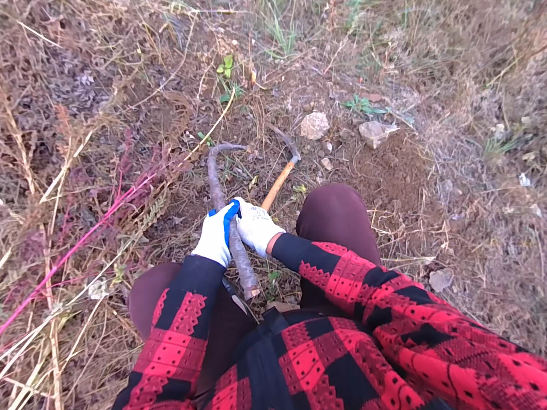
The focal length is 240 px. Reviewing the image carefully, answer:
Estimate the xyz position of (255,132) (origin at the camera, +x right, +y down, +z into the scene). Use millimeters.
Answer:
(-75, -299, 974)

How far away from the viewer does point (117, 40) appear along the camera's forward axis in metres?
1.002

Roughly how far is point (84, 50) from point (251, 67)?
723 mm

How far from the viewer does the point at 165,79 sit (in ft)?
3.238

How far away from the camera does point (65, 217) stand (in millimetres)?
750

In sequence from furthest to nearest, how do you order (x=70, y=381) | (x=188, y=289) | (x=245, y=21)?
(x=245, y=21)
(x=70, y=381)
(x=188, y=289)

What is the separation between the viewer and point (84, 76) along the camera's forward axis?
3.366ft

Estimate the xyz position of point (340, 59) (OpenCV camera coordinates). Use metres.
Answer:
(0.296, -0.640, 1.045)

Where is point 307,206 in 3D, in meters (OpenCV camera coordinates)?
(0.071, 0.004, 0.497)

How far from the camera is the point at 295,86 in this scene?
3.158 feet

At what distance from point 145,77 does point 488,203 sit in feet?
4.815

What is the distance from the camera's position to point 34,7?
1028mm

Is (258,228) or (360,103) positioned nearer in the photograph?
(258,228)

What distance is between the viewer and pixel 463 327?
8.51 inches

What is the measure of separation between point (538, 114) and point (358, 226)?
121.2 centimetres

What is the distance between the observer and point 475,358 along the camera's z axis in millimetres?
180

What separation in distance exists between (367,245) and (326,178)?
49.7cm

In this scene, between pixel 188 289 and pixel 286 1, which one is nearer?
pixel 188 289

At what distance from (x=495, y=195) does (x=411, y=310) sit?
3.267 feet

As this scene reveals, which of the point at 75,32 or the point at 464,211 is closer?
the point at 464,211

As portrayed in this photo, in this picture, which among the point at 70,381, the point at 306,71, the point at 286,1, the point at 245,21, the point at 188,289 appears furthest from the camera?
the point at 286,1

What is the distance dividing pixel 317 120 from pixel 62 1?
1227 mm

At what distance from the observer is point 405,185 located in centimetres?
86.0
